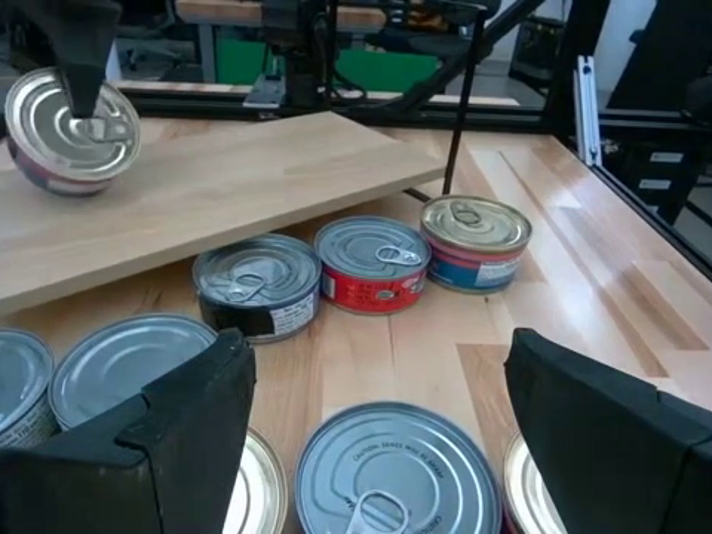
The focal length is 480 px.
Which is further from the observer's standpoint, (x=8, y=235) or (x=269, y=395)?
(x=8, y=235)

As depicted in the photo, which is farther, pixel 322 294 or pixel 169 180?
pixel 169 180

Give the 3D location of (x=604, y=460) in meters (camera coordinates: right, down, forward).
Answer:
(0.038, 0.029, 0.074)

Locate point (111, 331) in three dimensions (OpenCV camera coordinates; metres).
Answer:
(-0.138, 0.036, 0.263)

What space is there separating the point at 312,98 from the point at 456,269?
0.412 m

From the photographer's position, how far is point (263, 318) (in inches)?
11.79

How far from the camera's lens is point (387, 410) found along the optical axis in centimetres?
23.2

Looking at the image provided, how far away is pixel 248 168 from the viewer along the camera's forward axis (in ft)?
1.416

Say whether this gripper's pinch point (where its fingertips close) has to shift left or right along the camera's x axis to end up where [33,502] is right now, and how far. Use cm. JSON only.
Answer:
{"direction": "left", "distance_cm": 3.2}

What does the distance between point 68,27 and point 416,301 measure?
1.021 feet

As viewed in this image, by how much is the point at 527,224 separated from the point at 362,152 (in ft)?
0.586

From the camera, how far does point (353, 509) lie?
19.2cm

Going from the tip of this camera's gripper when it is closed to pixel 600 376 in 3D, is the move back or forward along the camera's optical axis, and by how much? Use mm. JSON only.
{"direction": "back", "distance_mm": 29}

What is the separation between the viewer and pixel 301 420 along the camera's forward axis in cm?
26.4

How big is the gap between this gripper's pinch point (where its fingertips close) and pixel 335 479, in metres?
0.116

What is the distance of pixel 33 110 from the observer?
0.320 meters

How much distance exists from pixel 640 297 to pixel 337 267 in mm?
243

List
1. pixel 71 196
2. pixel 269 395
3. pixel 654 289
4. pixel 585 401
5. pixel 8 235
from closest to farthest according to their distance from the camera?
pixel 585 401
pixel 269 395
pixel 8 235
pixel 71 196
pixel 654 289

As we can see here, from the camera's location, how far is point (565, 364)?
86mm

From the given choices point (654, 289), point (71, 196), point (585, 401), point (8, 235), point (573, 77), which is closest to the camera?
point (585, 401)

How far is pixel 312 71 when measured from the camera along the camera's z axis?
2.144 feet

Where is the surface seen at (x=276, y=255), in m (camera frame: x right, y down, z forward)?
(-0.057, -0.008, 0.344)

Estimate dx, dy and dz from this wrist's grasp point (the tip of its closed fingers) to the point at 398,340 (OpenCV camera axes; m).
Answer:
(0.023, 0.029, 0.215)

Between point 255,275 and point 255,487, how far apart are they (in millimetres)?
162

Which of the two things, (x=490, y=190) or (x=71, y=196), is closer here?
(x=71, y=196)

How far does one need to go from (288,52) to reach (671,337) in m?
0.549

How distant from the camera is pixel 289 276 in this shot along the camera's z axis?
0.325 m
